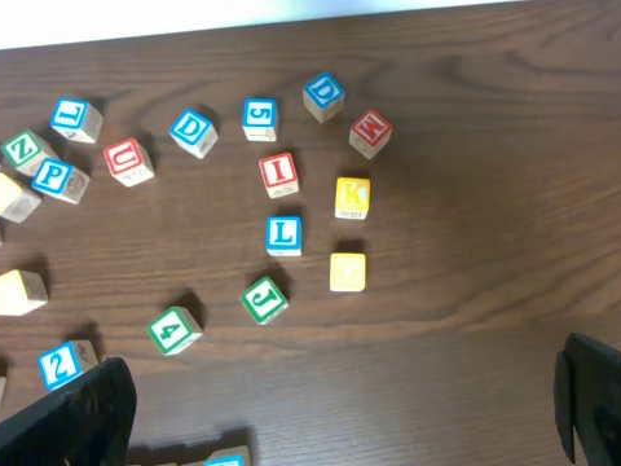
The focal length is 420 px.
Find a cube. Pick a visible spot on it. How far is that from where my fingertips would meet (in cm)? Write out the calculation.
Where the fingertips would meet: at (332, 385), depth ≈ 9.5 cm
Cube: at (76, 118), depth ≈ 39.6 cm
Forward = object depth − fingertip depth = 39.6 − 9.5 = 30.1 cm
Right of the fingertips ≈ -24.3 cm
Down from the fingertips ≈ -14.2 cm
Distance = √(forward² + right² + down²) = √(30.1² + (-24.3)² + (-14.2)²) = 41.2 cm
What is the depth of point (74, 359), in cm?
34.5
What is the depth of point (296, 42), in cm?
45.5
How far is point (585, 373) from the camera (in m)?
0.082
